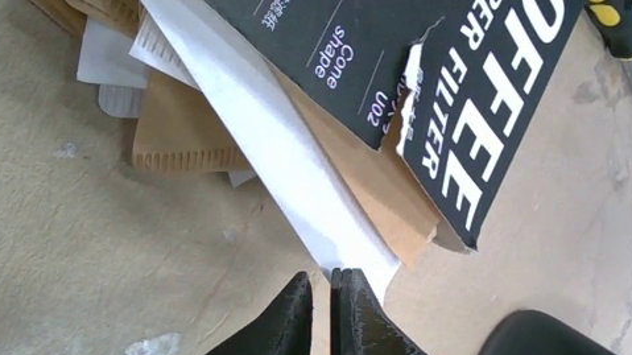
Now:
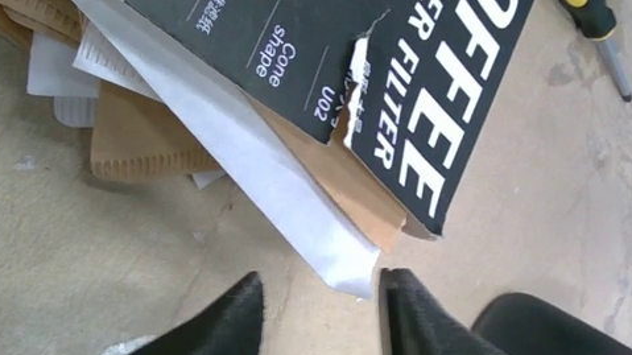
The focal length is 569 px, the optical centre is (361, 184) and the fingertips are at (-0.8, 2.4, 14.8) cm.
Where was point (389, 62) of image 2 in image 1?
[440, 70]
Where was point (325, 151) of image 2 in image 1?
[371, 157]
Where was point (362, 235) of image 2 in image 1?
[384, 244]
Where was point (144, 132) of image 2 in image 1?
[182, 127]
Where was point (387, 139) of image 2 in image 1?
[433, 148]
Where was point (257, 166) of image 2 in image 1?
[291, 168]
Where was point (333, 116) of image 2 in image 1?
[384, 122]
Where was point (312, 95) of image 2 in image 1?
[366, 99]
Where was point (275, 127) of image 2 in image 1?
[317, 129]
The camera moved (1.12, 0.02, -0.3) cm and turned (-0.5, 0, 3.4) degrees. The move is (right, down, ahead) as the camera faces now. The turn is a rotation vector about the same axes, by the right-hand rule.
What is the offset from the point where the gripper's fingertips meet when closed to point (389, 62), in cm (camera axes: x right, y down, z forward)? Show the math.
Same point in image 1: (440, 70)
Lens distortion: small
Without the rotation = (440, 70) rotated by (0.5, 0, -3.4) degrees = (433, 60)
Disparity in x = 433 - 389 = 44 px
Pixels from centre = 433 - 361 = 72 px
Depth = (focal length * move right - pixels from centre * move ahead) / disparity = (569 * 1.12 - 72 * (-0.3)) / 44 = (637.28 - (-21.6)) / 44 = 658.88 / 44 = 15.0 cm
Right of the camera = (x - centre x) * depth / focal length = (389 - 361) * 15.0 / 569 = 0.7 cm
Down from the camera = (y - centre y) * depth / focal length = (62 - 184) * 15.0 / 569 = -3.2 cm
Offset = (right, down, depth) - fingertips = (0.7, -3.2, 15.0) - (-0.8, 2.4, 14.8) = (1.5, -5.6, 0.2) cm
Between the fingers? no
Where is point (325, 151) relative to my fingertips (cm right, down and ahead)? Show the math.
Same point in image 1: (371, 157)
Lens distortion: small
Without the rotation = (371, 157) rotated by (0.5, 0, -3.4) degrees = (369, 151)
Disparity in x = 369 - 325 = 44 px
Pixels from centre = 369 - 361 = 8 px
Depth = (focal length * move right - pixels from centre * move ahead) / disparity = (569 * 1.12 - 8 * (-0.3)) / 44 = (637.28 - (-2.4)) / 44 = 639.68 / 44 = 14.5 cm
Right of the camera = (x - centre x) * depth / focal length = (325 - 361) * 14.5 / 569 = -0.9 cm
Down from the camera = (y - centre y) * depth / focal length = (151 - 184) * 14.5 / 569 = -0.8 cm
Offset = (right, down, depth) - fingertips = (-0.9, -0.8, 14.5) - (-0.8, 2.4, 14.8) = (-0.1, -3.2, -0.3) cm
Between the fingers? no
